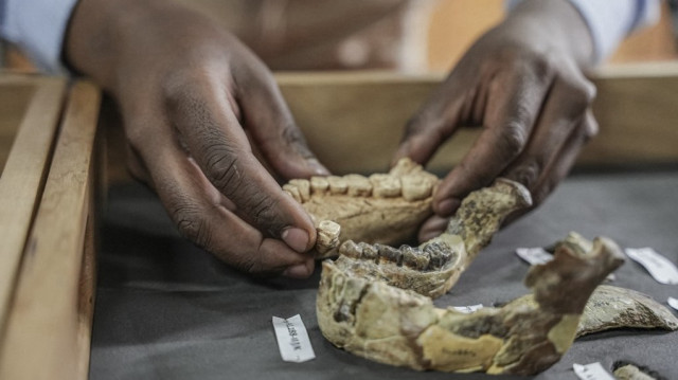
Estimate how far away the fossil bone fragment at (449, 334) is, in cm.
61.9
